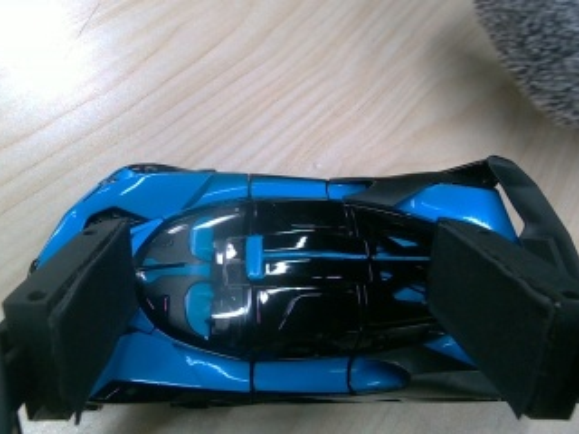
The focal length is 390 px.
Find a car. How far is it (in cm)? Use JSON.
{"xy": [283, 315], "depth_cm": 9.4}
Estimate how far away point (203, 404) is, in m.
0.101
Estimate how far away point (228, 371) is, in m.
0.094
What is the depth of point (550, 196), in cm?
15.7
